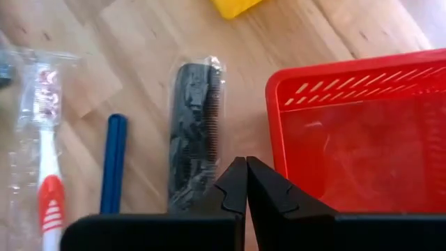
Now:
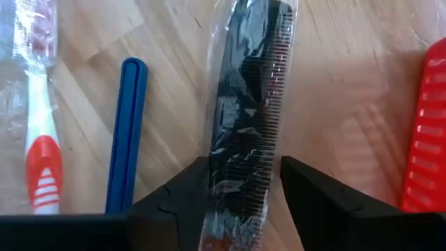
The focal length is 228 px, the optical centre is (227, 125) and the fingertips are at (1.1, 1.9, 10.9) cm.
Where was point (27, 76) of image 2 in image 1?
[41, 134]
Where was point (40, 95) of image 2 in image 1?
[49, 146]
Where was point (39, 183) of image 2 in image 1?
[47, 212]
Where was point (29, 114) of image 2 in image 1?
[41, 160]
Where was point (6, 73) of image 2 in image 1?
[27, 134]
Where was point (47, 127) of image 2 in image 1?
[54, 168]
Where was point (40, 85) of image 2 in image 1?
[50, 139]
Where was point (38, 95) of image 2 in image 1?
[48, 146]
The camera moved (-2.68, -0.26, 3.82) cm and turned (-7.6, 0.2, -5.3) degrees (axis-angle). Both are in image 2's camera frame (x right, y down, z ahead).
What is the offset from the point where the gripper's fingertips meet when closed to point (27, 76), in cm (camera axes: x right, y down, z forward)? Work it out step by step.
In image 1: (41, 134)
Lens distortion: small
Corrected for the turn = (41, 134) rotated by (7.6, -0.2, 5.3) degrees = (39, 86)
Disparity in x = 39 - 27 = 12 px
Pixels from centre = 39 - 227 = -188 px
Depth = (focal length * move right - pixels from centre * move ahead) / disparity = (228 * (-2.68) - (-188) * 3.82) / 12 = (-611.04 - (-718.16)) / 12 = 107.12 / 12 = 8.9 cm
Right of the camera = (x - centre x) * depth / focal length = (27 - 227) * 8.9 / 228 = -7.8 cm
Down from the camera = (y - centre y) * depth / focal length = (76 - 125) * 8.9 / 228 = -1.9 cm
Offset = (right, down, depth) - fingertips = (-7.8, -1.9, 8.9) - (1.1, 1.9, 10.9) = (-8.9, -3.8, -2.0) cm
Between the fingers? no
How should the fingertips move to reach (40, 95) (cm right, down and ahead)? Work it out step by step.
In image 1: (49, 146)
Lens distortion: small
Corrected for the turn = (49, 146) rotated by (7.6, -0.2, 5.3) degrees = (48, 99)
Disparity in x = 48 - 40 = 8 px, too small to triangulate
Depth by eye ~ 9.9 cm
Right of the camera = (x - centre x) * depth / focal length = (40 - 227) * 9.9 / 228 = -8.1 cm
Down from the camera = (y - centre y) * depth / focal length = (95 - 125) * 9.9 / 228 = -1.3 cm
Offset = (right, down, depth) - fingertips = (-8.1, -1.3, 9.9) - (1.1, 1.9, 10.9) = (-9.2, -3.2, -1.0) cm
Between the fingers? no
